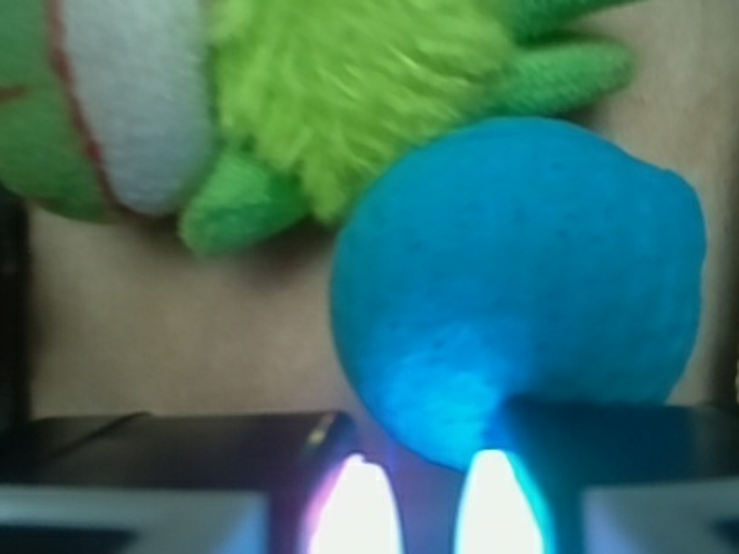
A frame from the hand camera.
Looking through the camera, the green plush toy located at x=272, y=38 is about 57 millimetres away.
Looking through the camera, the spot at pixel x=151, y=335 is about 87 millimetres away.
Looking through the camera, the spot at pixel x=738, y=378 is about 80 millimetres away.
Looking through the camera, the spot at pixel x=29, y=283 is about 86 millimetres away.
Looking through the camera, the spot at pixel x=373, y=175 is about 61 millimetres away.
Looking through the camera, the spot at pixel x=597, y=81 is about 78 millimetres away.
